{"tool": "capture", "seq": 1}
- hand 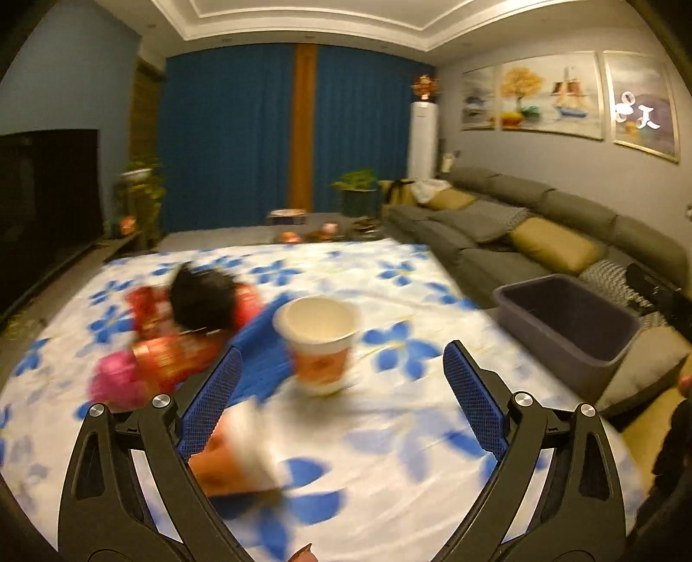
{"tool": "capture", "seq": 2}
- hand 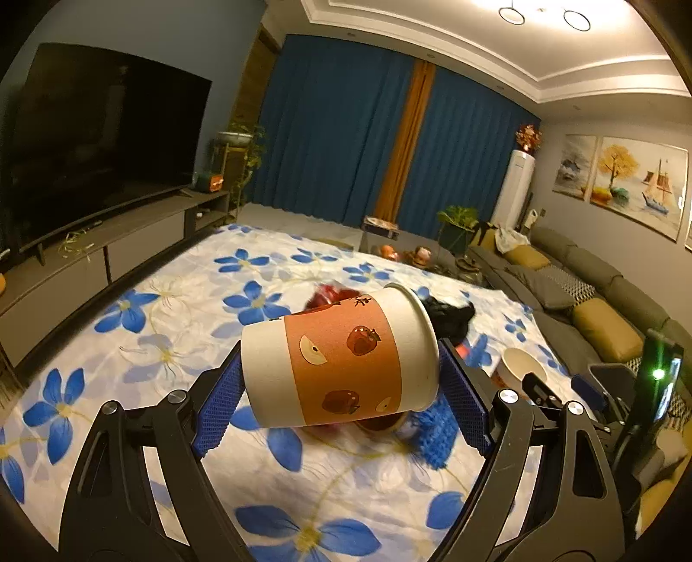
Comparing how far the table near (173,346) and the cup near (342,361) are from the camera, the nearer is the cup.
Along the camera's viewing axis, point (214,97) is 1.6 m out.
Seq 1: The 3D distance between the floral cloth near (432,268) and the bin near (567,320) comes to 0.3 m.
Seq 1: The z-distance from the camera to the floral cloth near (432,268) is 0.5 m.
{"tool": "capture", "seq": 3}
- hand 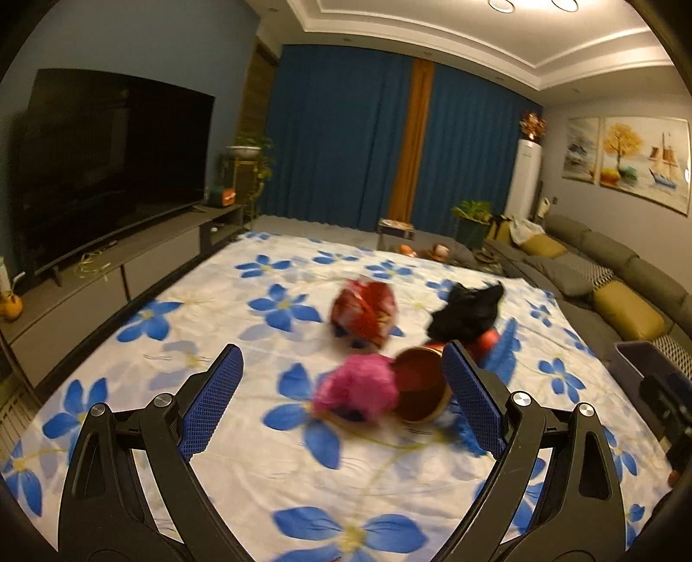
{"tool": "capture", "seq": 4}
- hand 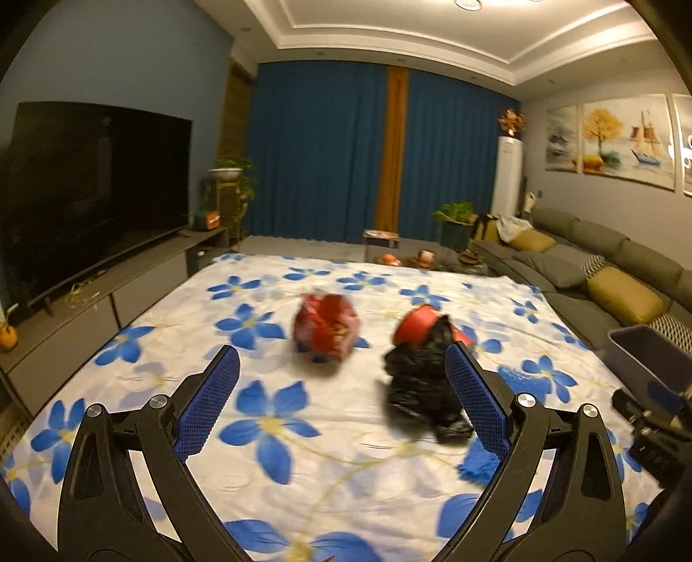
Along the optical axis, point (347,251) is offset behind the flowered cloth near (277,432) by 2.8 m.
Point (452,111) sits 2.6 m from the camera.
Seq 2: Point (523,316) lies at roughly 0.5 m from the camera.
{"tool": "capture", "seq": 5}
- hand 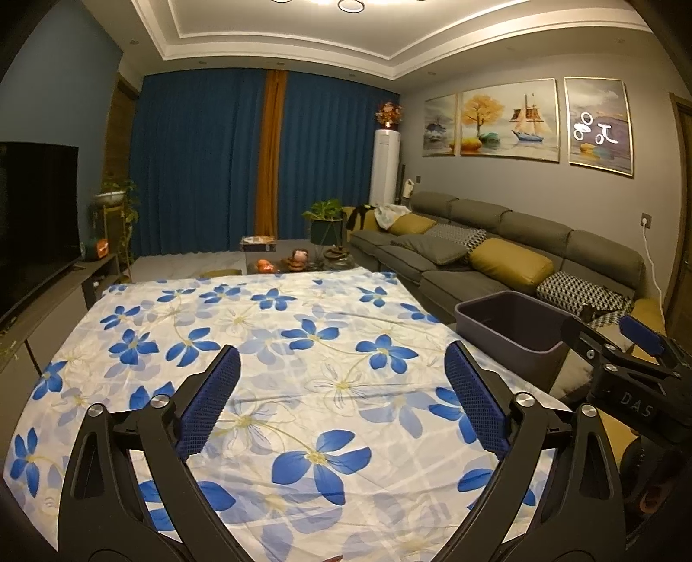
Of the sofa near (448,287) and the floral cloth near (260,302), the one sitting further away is the sofa.
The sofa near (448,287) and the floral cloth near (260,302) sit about 1.3 m from each other.
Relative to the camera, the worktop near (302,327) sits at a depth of 0.5 m.
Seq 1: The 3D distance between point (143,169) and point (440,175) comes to 3.2 m.
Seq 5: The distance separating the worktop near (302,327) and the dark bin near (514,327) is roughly 0.5 m.
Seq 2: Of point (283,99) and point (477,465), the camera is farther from point (283,99).
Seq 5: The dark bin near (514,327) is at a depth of 0.5 m.
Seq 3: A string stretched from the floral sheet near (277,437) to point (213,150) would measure 2.3 m.
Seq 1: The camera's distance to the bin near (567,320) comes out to 0.4 m.
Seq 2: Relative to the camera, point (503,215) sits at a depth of 2.8 m.
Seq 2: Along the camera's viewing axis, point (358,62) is 2.4 m out.
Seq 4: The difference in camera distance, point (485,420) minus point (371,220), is -3.1 m.
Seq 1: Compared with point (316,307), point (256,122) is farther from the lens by 2.3 m.
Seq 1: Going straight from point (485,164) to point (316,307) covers 2.9 m.
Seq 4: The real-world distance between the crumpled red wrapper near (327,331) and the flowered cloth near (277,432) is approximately 0.1 m.
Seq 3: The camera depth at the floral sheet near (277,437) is 0.2 m.
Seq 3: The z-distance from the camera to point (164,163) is 1.2 m.
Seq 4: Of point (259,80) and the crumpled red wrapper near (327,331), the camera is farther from point (259,80).
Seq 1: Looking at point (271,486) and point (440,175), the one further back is point (440,175).
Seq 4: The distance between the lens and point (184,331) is 0.3 m.
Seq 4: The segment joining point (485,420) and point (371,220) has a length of 3.2 m.
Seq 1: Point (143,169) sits 1.6 m from the camera.
